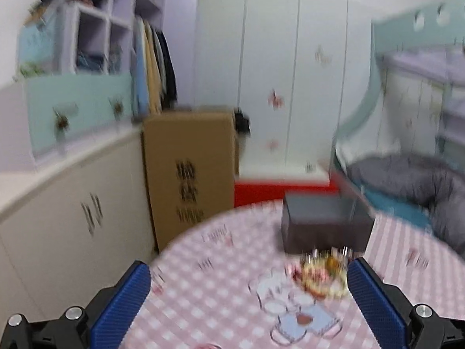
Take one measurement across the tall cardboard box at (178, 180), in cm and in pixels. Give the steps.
Real span ≈ 45.2 cm
Edges: (147, 182), (234, 177)
Apparent span = √((234 - 147)² + (182 - 177)²) = 87 px
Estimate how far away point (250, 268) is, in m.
0.347
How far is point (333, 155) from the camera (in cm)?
185.5
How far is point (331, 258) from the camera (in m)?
0.345
